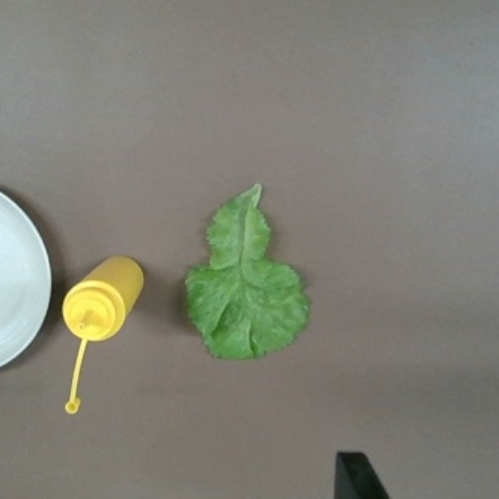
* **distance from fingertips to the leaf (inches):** 16
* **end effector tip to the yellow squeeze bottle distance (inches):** 11
